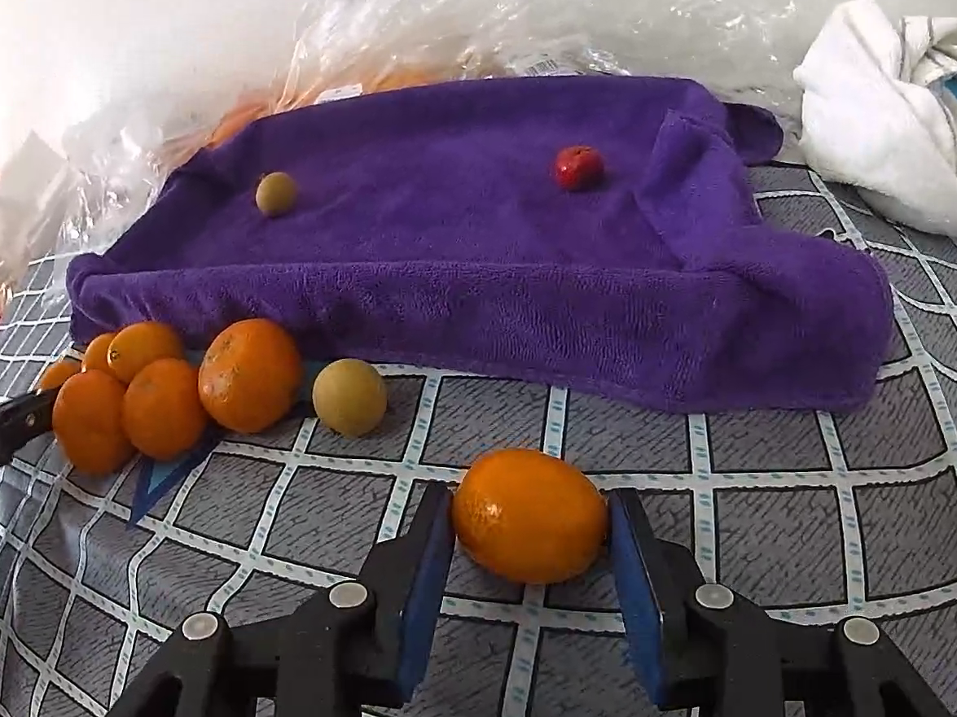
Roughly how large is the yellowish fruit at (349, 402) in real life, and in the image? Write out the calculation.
Actual size ≈ 2.4 cm
Edge pixels: (349, 359), (349, 437)
Apparent size = 437 − 359 = 78 px
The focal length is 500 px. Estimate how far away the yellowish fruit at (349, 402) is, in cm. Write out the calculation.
Depth = focal length × actual size ÷ apparent size = 500 × 2.4 ÷ 78 = 15.4 cm
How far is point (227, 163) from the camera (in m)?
0.289
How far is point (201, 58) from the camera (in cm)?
39.0
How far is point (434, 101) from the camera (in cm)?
29.4
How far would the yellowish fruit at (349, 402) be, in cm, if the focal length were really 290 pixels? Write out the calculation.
Depth = focal length × actual size ÷ apparent size = 290 × 2.4 ÷ 78 = 8.9 cm
